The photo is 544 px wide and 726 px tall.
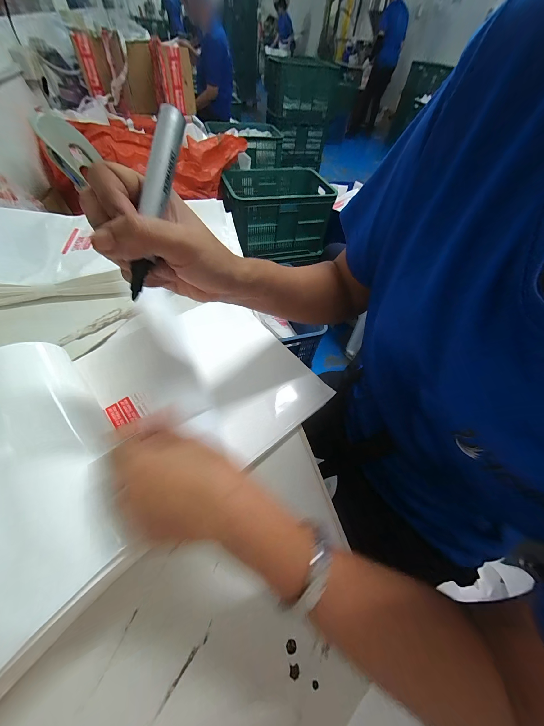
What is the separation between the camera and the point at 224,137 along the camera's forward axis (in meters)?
1.107

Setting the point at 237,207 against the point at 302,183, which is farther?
the point at 302,183

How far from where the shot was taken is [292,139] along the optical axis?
6.914ft

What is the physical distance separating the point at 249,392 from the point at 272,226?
109.5 centimetres

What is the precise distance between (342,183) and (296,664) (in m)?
2.037

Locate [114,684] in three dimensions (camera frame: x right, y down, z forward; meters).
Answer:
(-0.123, 0.249, 0.186)

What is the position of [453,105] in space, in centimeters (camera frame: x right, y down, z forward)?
(11.8, -16.7, 15.5)

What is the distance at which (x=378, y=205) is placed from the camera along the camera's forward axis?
232 mm

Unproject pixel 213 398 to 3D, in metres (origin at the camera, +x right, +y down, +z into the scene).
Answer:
(-0.078, 0.047, 0.315)

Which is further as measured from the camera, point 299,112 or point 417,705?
point 299,112

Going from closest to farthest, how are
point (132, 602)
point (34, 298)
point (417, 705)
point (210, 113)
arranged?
point (417, 705) → point (132, 602) → point (34, 298) → point (210, 113)

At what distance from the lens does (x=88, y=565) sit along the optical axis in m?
0.161

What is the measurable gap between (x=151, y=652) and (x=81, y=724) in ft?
0.172

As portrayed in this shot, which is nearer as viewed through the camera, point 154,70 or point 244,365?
point 244,365

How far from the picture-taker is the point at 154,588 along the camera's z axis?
8.59 inches

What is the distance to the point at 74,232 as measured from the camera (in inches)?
18.59

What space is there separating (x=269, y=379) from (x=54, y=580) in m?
0.266

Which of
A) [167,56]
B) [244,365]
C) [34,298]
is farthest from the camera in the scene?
[167,56]

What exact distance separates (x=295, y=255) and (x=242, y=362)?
45.62 inches

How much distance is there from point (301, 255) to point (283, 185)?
400 millimetres

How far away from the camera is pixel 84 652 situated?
0.191m

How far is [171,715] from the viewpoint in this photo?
0.179m

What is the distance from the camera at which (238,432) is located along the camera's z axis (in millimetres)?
294
